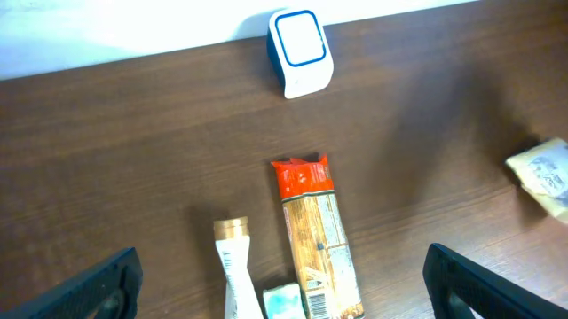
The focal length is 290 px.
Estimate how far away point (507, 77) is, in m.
0.62
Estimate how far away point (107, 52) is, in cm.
47.5
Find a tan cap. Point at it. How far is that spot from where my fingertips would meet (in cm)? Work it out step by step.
Where the fingertips would meet: at (282, 262), depth: about 9.5 cm
Tan cap: at (232, 229), depth: about 38.9 cm
Forward = object depth - fingertip depth = 38.9 - 9.5 = 29.4 cm
Right of the fingertips: about -7.1 cm
Down from the fingertips: about 5.9 cm
Distance = sqrt(forward^2 + right^2 + down^2) = sqrt(29.4^2 + (-7.1)^2 + 5.9^2) = 30.8 cm
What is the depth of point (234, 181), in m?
0.46
